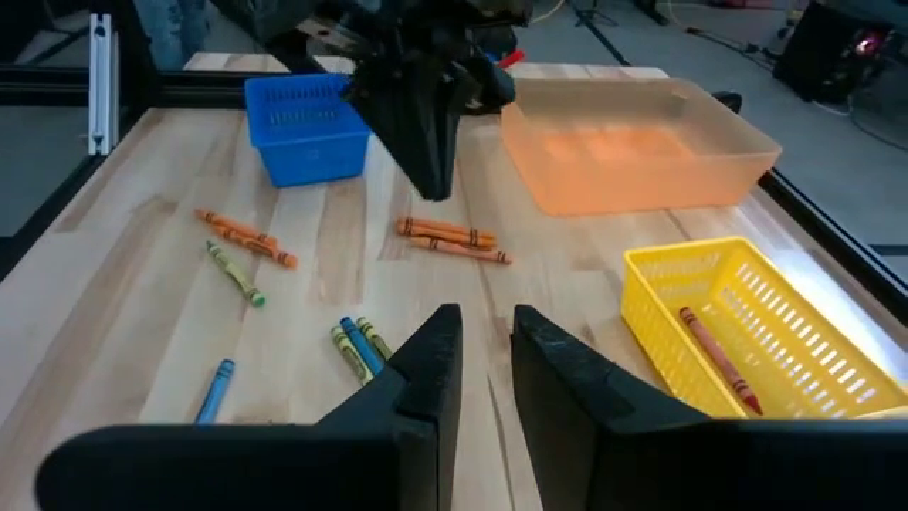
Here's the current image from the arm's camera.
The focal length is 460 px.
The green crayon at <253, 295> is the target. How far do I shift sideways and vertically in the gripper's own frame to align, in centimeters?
left: 16.2 and down: 9.9
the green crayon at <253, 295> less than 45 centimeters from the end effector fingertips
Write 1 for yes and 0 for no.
1
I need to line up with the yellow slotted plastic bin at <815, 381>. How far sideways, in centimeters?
right: 23.6
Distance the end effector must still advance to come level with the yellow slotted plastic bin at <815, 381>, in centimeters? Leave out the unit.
16.4
